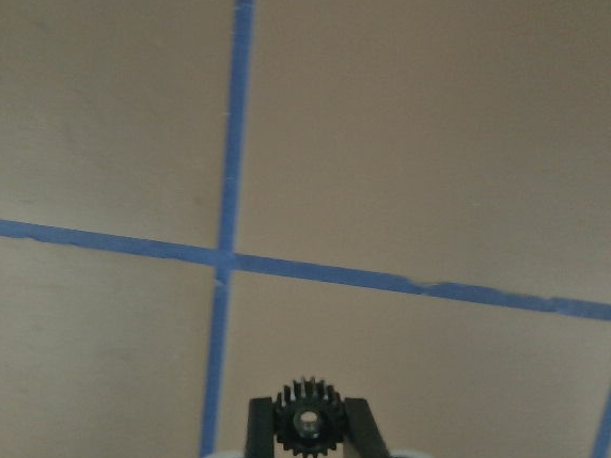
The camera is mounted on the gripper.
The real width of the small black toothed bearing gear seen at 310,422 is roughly 2 cm.
